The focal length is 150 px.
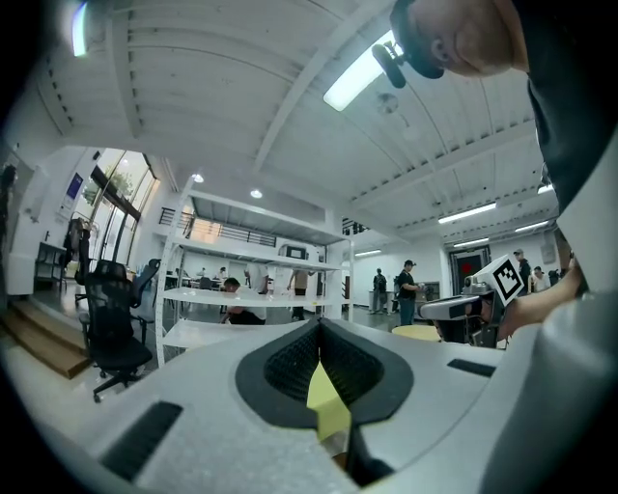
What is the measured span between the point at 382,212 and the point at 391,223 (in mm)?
691

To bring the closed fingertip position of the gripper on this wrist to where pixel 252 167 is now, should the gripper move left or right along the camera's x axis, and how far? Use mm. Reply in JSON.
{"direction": "left", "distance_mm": 902}

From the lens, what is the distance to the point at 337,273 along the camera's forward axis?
224.4 cm

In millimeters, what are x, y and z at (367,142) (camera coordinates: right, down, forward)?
(661, -1301, 1516)

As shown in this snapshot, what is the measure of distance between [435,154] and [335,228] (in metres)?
1.890

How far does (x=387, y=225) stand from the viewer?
3.579 meters

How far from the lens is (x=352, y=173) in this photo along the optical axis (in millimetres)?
2086

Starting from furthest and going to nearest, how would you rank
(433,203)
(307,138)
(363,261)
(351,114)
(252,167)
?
(363,261) > (433,203) > (252,167) > (307,138) > (351,114)

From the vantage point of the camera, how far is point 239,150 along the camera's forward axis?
5.494 feet

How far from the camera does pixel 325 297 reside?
7.123 feet

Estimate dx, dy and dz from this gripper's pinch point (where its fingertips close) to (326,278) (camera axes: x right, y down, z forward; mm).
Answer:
(199, 435, 2160)

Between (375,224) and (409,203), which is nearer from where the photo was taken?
(409,203)

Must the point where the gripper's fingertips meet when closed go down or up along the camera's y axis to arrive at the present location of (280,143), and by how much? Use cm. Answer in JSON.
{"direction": "up", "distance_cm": 138.8}

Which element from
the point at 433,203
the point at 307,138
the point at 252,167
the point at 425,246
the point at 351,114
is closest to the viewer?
the point at 351,114

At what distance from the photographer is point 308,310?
450.1 cm

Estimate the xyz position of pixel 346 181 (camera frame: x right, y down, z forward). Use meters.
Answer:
(0.545, -1.107, 2.308)

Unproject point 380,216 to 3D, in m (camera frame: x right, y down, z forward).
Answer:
(1.629, -0.752, 3.328)

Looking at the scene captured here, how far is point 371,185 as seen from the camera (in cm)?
232.8

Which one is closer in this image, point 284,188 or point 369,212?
point 284,188

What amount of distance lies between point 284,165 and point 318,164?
1.668 ft

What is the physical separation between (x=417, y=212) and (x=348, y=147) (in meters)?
2.445

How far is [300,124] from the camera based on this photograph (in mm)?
1358

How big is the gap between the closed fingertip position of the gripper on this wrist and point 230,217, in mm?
1725

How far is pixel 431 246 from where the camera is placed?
3.954 metres

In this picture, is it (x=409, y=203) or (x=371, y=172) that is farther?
(x=409, y=203)

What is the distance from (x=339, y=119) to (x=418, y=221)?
3.290 m

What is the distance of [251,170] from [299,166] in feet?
2.347
